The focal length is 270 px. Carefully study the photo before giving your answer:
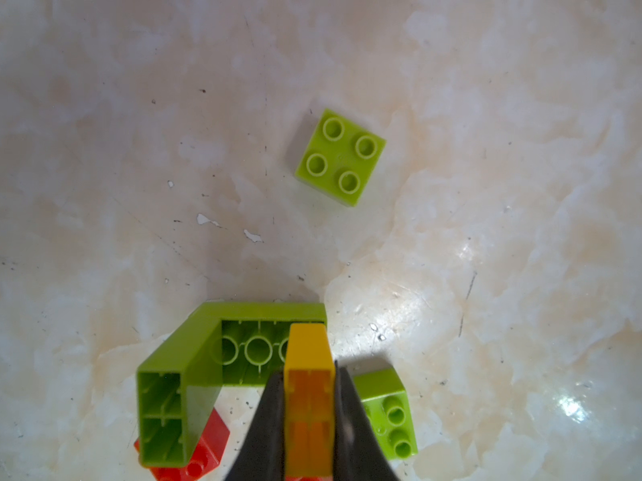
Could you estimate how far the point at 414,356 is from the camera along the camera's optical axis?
15.5cm

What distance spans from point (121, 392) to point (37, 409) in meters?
0.050

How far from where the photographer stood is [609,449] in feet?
0.542

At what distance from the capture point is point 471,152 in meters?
0.145

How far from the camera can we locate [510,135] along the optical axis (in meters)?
0.145

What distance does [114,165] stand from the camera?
0.448 feet

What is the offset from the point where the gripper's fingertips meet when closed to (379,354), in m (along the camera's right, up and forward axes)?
(0.037, -0.011, 0.057)

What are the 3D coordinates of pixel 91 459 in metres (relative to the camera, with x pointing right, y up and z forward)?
(-0.133, -0.118, 0.152)

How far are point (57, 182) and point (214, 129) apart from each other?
8.9cm

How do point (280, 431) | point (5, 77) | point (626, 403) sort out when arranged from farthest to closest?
point (626, 403) → point (5, 77) → point (280, 431)

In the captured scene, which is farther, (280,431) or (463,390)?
(463,390)

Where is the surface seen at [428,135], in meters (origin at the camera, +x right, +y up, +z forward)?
(0.056, 0.052, 0.143)

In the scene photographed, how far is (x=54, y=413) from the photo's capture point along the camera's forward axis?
14.8 centimetres

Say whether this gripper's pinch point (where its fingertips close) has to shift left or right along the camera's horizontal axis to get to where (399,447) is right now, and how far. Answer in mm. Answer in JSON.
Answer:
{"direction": "right", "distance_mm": 43}

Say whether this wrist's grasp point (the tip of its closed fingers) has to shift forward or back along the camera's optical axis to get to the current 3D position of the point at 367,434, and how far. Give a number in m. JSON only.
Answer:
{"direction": "back", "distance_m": 0.033}

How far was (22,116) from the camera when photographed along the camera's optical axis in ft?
0.433

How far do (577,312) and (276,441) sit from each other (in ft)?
0.581

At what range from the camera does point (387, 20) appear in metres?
0.137

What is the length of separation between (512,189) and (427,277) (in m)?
0.062

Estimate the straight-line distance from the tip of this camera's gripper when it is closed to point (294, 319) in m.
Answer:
0.031

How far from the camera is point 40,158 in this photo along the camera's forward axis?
0.441 feet

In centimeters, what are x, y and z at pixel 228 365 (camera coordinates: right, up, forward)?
(-4.3, -5.4, 12.5)

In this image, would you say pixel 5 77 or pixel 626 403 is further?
pixel 626 403

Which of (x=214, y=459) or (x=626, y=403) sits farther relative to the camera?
(x=626, y=403)

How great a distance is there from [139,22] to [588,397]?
1.007 ft

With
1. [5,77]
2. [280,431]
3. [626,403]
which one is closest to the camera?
[280,431]

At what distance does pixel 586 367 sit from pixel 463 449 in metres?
0.080
